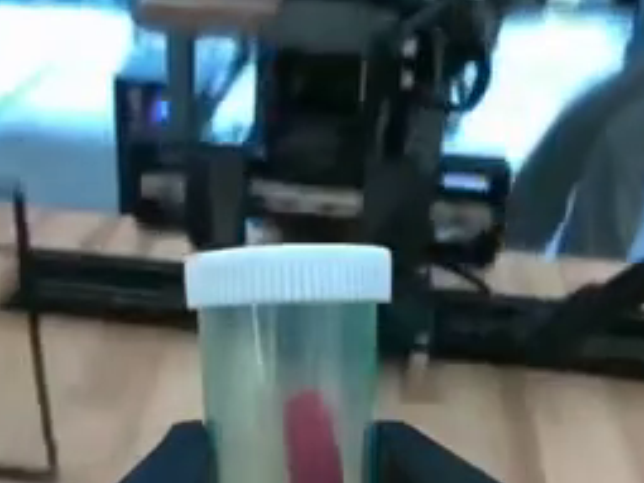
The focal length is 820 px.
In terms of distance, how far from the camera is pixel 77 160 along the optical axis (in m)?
3.007

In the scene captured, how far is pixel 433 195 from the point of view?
1.278 feet

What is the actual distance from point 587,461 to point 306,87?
0.961 feet

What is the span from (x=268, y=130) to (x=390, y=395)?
9.19 inches

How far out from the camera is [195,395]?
536 millimetres

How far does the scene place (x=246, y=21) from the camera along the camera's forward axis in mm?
1832

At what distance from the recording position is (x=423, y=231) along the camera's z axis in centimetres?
39.0

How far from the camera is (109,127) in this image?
3.339 meters

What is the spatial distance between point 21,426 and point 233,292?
0.445 meters

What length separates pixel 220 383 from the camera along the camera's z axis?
0.099 meters

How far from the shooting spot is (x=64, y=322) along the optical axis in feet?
1.985

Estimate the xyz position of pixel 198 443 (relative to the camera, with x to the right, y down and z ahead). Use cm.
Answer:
(-1.5, 2.4, 9.6)

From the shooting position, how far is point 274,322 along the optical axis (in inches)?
3.81

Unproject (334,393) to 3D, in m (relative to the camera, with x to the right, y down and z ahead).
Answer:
(0.001, 0.018, 0.098)

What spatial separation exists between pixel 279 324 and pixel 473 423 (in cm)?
46.5

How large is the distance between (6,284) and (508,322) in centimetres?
37.1

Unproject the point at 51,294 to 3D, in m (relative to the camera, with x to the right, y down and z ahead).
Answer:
(-0.211, 0.041, 0.616)
